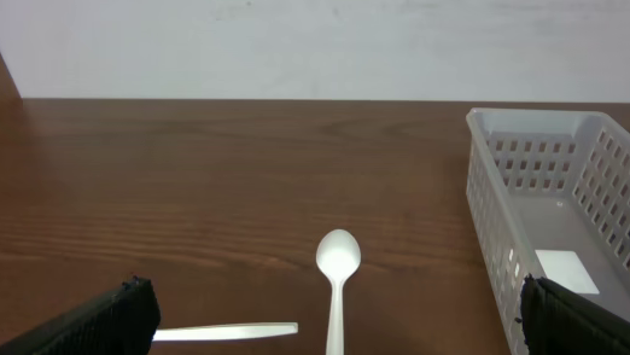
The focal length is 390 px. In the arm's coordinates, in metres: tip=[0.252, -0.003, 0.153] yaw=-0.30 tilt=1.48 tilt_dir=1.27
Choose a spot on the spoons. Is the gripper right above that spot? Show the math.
Spoons: at (337, 281)
Where the gripper would land: below the image
Offset right in the image ≈ 0.001 m
Offset up in the image ≈ 0.149 m
Image right, in the arm's axes = (cos(yaw), sin(yaw)) = (cos(-0.30), sin(-0.30)) = (0.955, -0.296)
Image up, in the arm's axes = (-sin(yaw), cos(yaw)) = (0.296, 0.955)
Move = offset right × image right + offset up × image up = 0.001 × (0.955, -0.296) + 0.149 × (0.296, 0.955) = (0.045, 0.142) m
Target = tip + move = (0.252, -0.003) + (0.045, 0.142) = (0.297, 0.139) m
Length of the move = √(0.045² + 0.142²) = 0.149 m
Lined up (within 0.02 m)? 0.149 ≥ 0.02, so no
